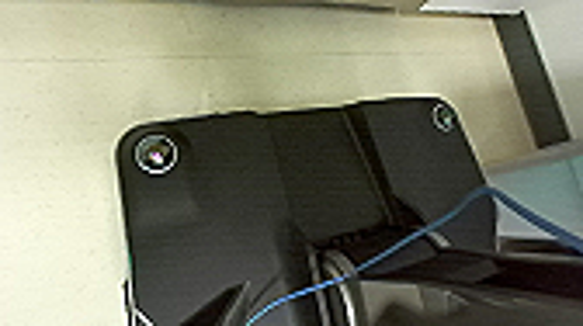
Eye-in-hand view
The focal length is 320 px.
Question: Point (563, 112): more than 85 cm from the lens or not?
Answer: Yes

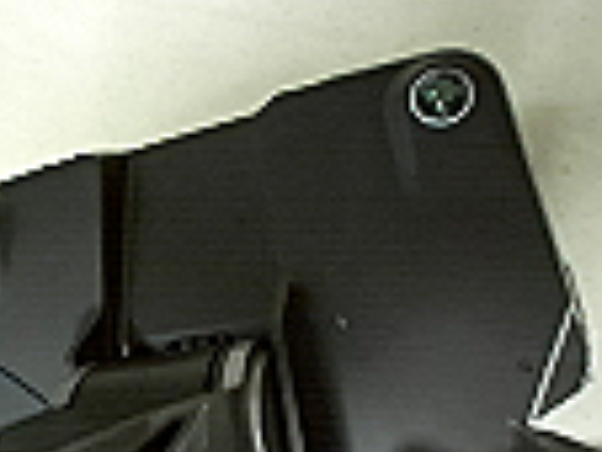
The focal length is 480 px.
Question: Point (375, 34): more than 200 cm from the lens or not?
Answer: No

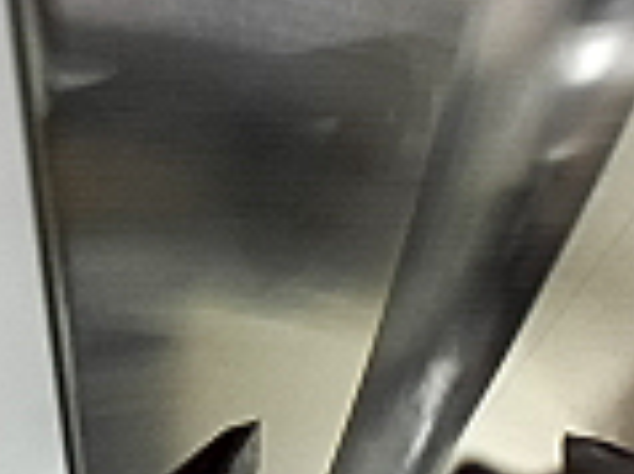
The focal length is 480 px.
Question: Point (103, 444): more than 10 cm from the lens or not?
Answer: Yes

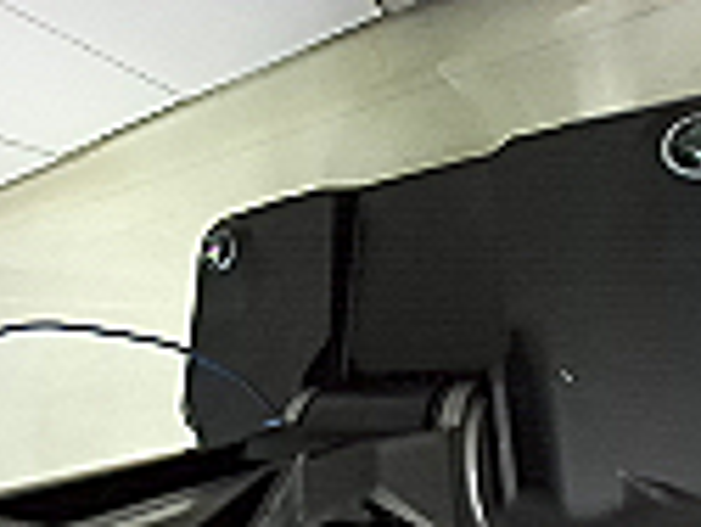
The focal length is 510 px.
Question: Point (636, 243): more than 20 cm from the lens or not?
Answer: Yes

